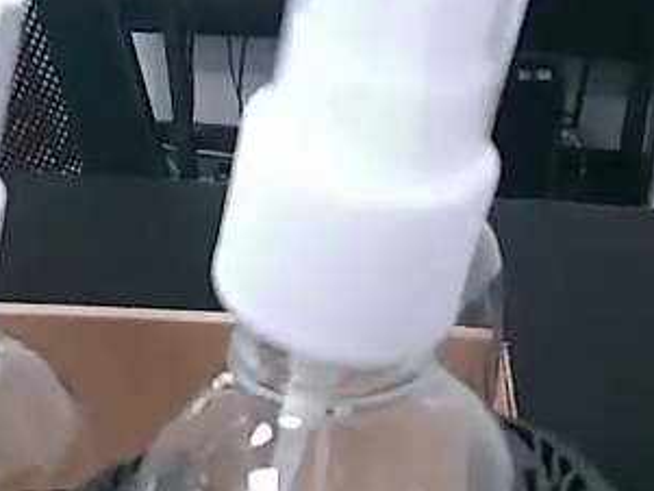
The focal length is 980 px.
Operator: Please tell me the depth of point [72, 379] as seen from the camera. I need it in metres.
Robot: 0.244 m
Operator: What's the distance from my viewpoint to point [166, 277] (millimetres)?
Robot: 328 mm
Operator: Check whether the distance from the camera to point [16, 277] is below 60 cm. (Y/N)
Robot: Y
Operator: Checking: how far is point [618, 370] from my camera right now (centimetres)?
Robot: 27.9 cm
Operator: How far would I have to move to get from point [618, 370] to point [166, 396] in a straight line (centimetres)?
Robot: 12.8 cm
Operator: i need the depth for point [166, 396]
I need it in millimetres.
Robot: 242 mm
